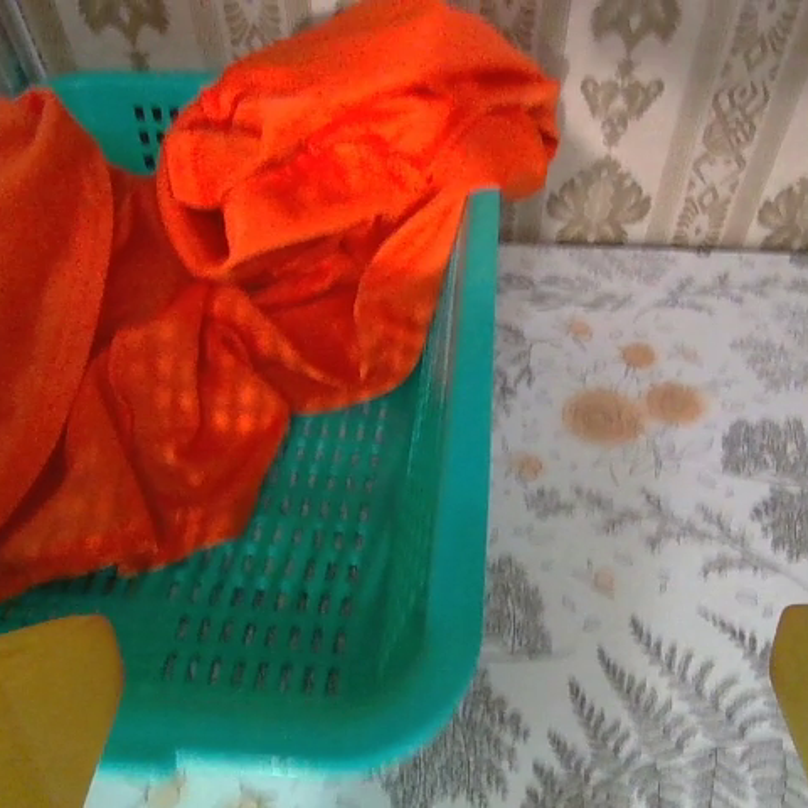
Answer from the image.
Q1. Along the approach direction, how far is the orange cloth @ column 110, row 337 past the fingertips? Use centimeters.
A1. Estimated 21.8 cm.

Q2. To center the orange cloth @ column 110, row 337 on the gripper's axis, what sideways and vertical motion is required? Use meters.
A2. The gripper should go 0.153 m to the left and 0.033 m down.

